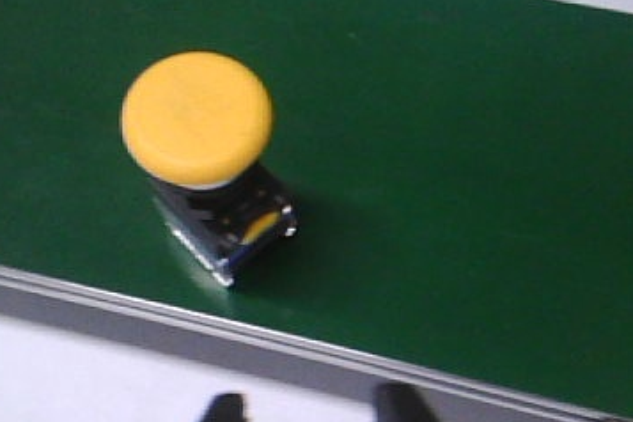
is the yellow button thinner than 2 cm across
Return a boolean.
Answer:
false
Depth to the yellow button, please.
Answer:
The camera is 21.2 cm from the yellow button.
